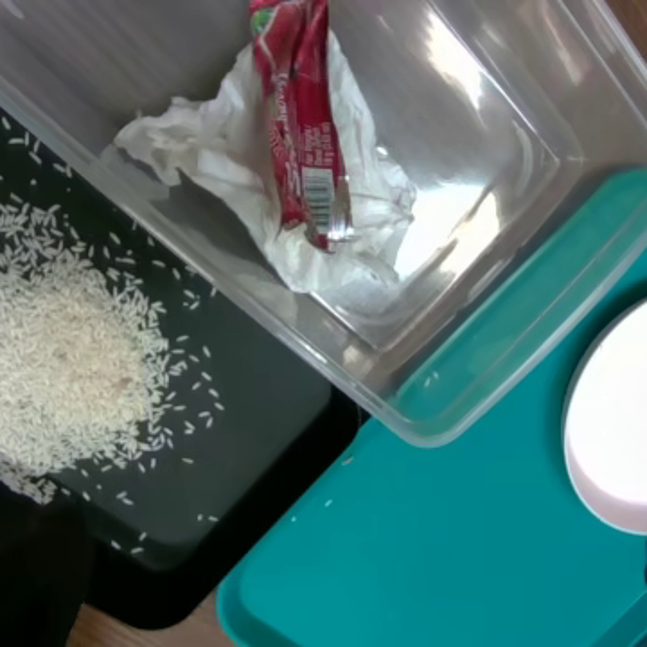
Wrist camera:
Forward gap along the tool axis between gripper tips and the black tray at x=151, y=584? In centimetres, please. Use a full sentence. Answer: For the fingertips to be even with the black tray at x=151, y=584, the arm must advance 18.1 centimetres.
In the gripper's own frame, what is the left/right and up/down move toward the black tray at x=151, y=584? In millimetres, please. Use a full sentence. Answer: The sideways and vertical offset from the gripper's axis to the black tray at x=151, y=584 is 137 millimetres to the left and 230 millimetres down.
